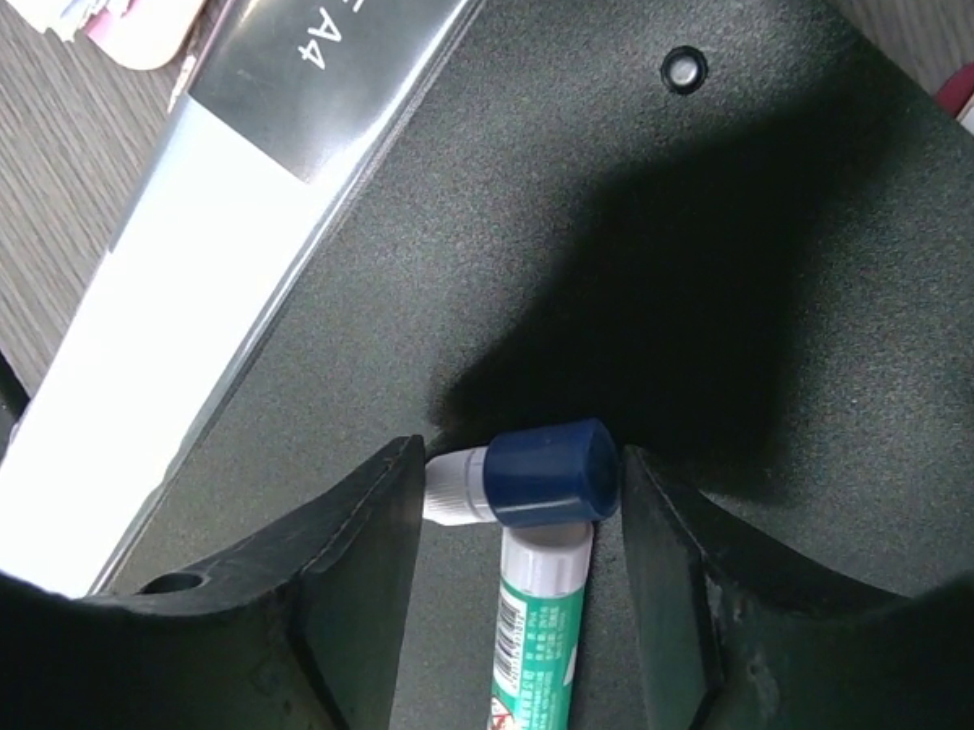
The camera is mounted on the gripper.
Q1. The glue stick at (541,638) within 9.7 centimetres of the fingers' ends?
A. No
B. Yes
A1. B

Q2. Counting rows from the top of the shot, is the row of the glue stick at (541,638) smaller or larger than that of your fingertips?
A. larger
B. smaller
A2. A

